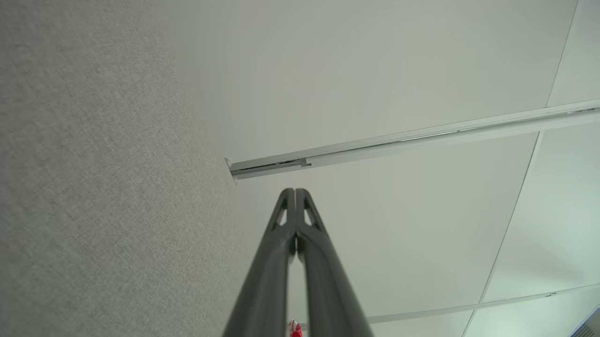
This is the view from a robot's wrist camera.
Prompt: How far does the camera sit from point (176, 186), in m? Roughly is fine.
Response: Roughly 0.24 metres.

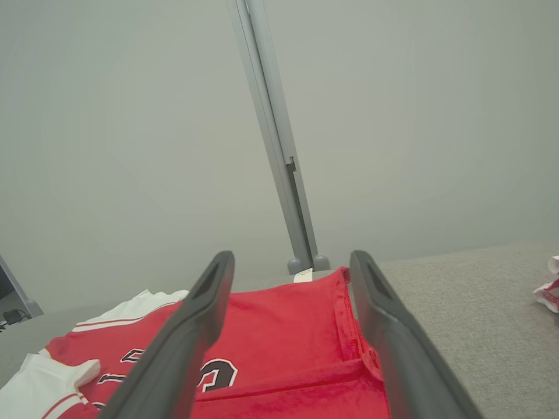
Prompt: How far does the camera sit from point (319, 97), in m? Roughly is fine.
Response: Roughly 0.63 metres.

